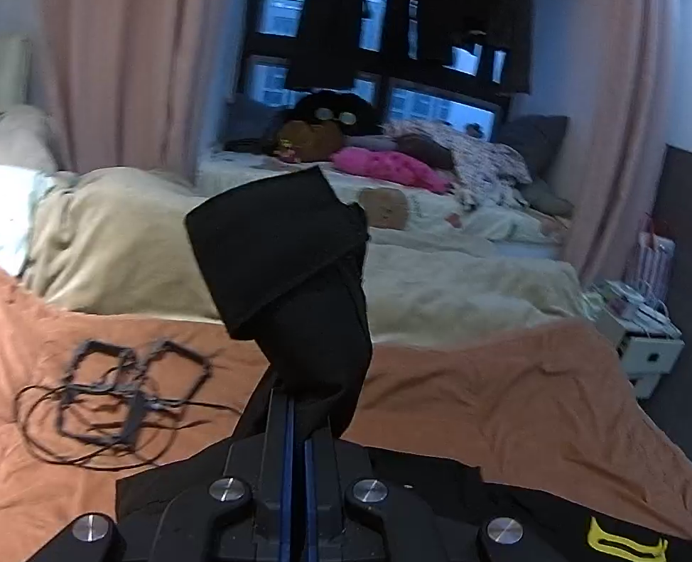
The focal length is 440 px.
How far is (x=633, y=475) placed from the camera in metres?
0.653

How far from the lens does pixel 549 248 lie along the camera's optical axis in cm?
169.6

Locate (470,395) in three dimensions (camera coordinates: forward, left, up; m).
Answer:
(0.779, -0.235, -0.209)

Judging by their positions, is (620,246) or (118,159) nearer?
(118,159)

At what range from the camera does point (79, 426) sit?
0.549 meters

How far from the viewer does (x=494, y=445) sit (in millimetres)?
712

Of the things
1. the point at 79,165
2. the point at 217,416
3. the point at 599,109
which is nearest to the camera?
the point at 217,416

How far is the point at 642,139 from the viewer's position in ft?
4.508

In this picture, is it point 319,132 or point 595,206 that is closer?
point 595,206

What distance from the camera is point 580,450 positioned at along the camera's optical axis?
70.8 centimetres

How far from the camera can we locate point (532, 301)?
106.3 cm

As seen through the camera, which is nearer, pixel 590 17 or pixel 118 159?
pixel 118 159

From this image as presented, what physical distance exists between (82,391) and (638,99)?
1952 millimetres

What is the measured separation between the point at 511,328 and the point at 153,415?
2.552ft

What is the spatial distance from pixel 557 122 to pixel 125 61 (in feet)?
6.149

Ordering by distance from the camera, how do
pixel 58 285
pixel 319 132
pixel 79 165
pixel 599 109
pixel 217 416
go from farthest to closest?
pixel 319 132, pixel 599 109, pixel 79 165, pixel 58 285, pixel 217 416

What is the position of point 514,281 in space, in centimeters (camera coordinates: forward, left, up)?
(110.1, -44.5, 0.0)

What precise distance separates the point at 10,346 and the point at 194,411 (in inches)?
13.20

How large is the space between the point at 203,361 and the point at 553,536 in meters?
0.637

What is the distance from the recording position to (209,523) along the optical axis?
0.063 m

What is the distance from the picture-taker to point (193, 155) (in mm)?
1316

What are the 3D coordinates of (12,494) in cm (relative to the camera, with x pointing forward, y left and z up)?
(40.5, 43.1, -28.4)

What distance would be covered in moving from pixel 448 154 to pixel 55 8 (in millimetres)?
1498
